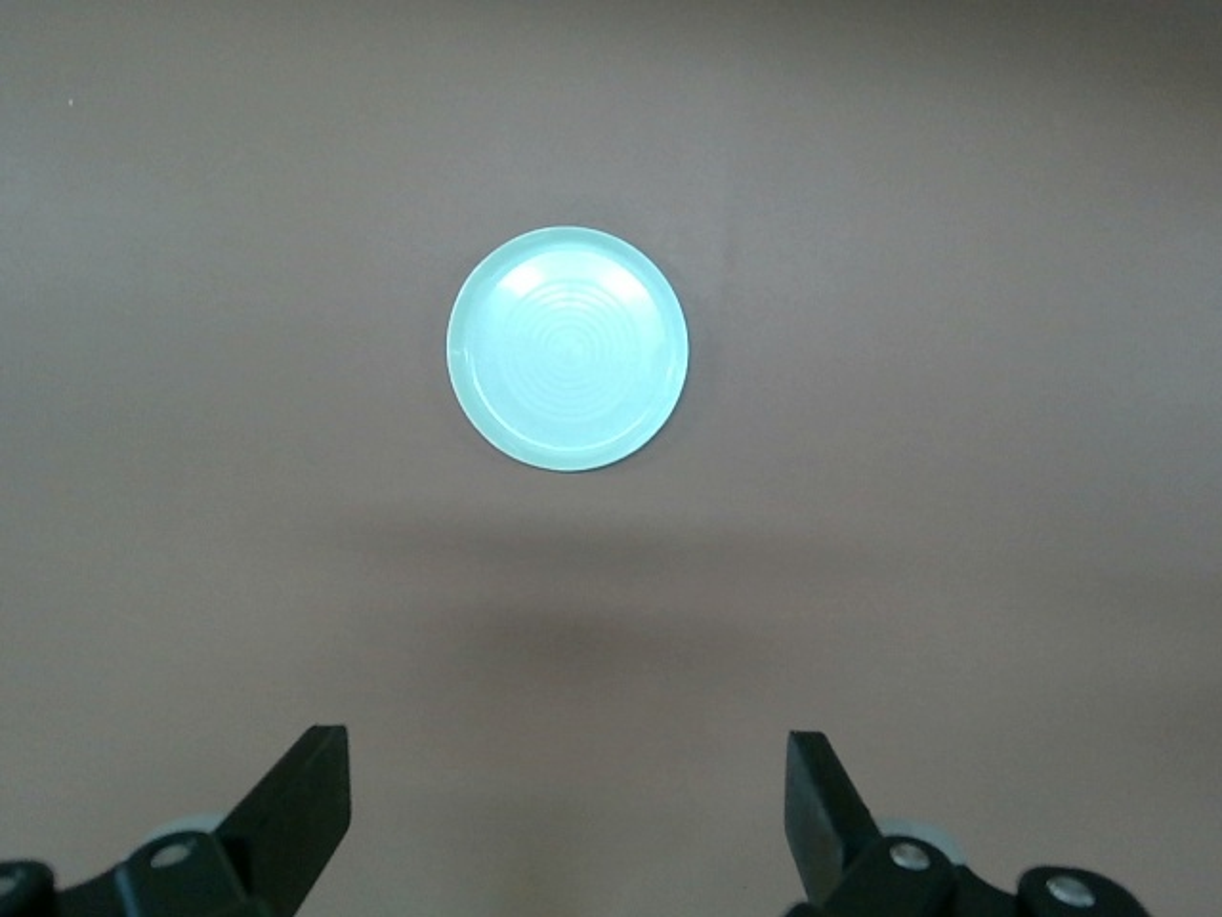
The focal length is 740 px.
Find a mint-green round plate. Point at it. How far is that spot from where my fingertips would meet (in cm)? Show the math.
Where the fingertips would meet: at (570, 746), depth ≈ 16.4 cm
Mint-green round plate: at (566, 342), depth ≈ 58.2 cm
Ahead = object depth − fingertip depth = 58.2 − 16.4 = 41.8 cm
Right of the fingertips ≈ -3.0 cm
Down from the fingertips ≈ -15.9 cm
Distance = √(ahead² + right² + down²) = √(41.8² + (-3.0)² + (-15.9)²) = 44.8 cm
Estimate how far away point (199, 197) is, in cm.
57.4
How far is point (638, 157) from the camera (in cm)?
56.6
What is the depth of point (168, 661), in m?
0.62
